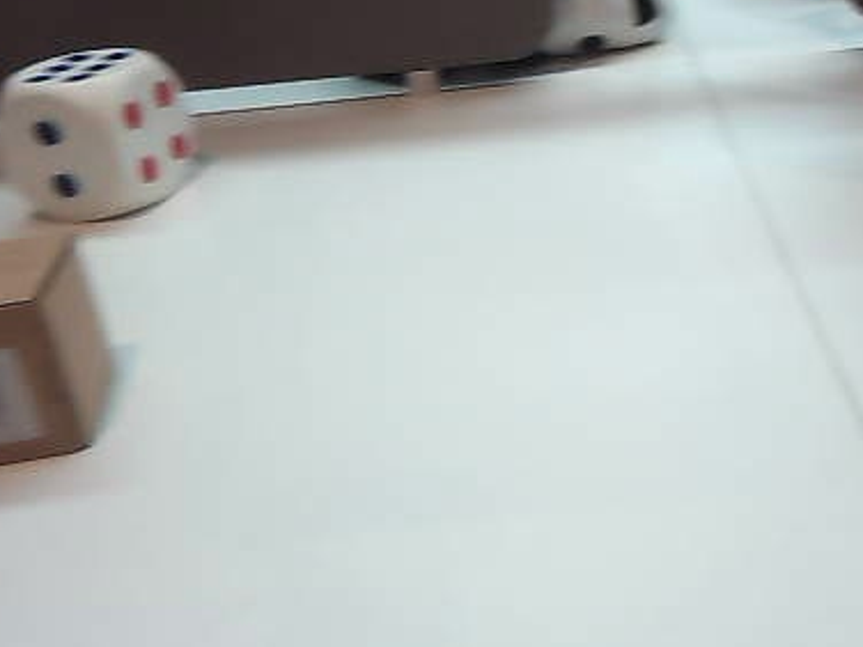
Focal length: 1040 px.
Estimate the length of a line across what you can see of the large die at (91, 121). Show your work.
Actual span ≈ 10.0 cm
Edges: (78, 54), (110, 213)
Span in pixels = √((110 − 78)² + (213 − 54)²) = 162 px
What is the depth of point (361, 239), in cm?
55.5
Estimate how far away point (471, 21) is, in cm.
73.3
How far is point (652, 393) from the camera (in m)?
0.403
